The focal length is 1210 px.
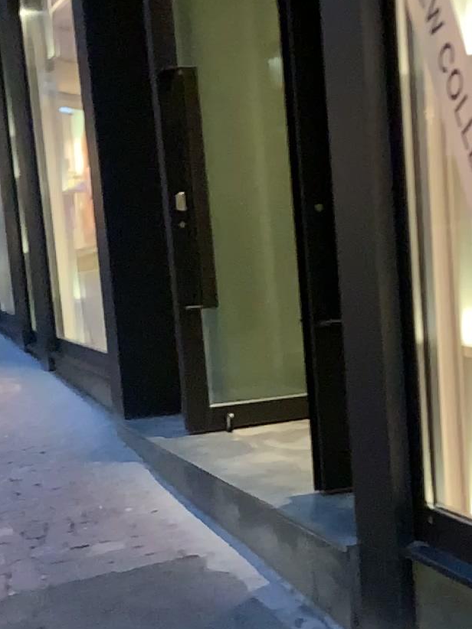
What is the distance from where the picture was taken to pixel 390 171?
9.47ft

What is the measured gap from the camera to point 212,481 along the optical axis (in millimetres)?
4371

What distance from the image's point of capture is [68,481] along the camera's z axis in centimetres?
499

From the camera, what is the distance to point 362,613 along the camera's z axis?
3.13 meters

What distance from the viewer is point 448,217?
2.81m

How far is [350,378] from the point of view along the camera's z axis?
120 inches

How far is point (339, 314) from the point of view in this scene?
3.10 metres
